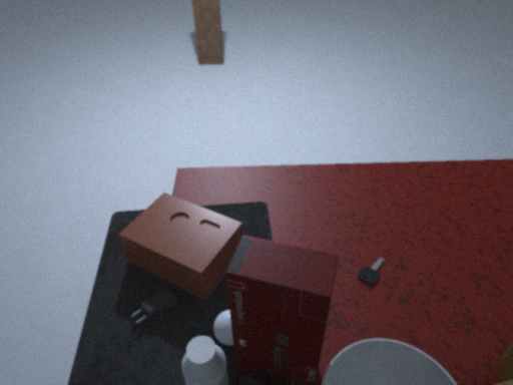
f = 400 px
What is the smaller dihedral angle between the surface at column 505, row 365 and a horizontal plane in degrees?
90
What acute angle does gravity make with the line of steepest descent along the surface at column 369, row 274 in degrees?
90
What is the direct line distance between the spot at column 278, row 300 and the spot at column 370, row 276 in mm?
289
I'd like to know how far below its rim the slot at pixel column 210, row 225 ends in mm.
4
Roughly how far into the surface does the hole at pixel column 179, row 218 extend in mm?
4
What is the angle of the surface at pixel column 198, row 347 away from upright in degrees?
90
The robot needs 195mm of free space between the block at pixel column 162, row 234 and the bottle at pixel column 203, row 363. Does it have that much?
no
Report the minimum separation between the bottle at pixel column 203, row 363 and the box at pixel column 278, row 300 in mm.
10
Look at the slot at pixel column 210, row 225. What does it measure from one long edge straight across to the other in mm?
14
